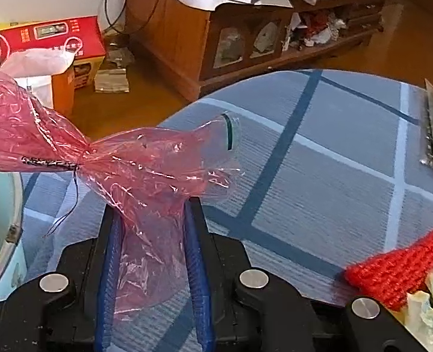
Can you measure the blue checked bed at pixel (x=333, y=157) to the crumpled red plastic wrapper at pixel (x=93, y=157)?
About 8.7in.
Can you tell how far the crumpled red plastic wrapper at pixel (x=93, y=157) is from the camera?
About 4.8in.
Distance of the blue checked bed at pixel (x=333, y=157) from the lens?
About 11.6in.
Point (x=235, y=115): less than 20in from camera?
Yes.
